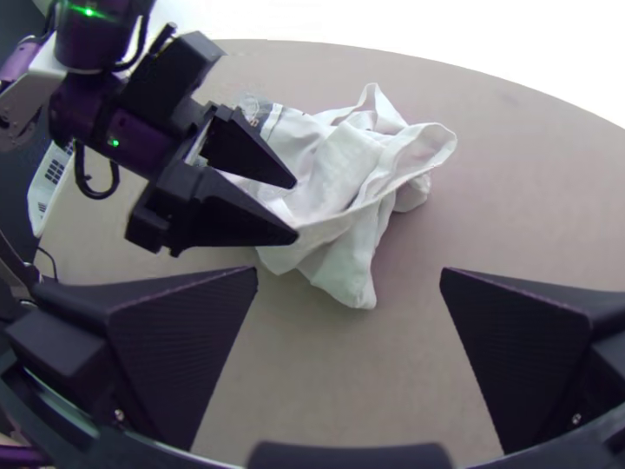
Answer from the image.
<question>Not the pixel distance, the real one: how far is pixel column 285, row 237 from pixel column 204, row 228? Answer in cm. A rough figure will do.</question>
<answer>5cm.</answer>
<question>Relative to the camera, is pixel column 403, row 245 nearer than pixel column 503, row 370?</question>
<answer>No.</answer>
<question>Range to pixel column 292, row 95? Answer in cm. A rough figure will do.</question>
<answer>41cm.</answer>
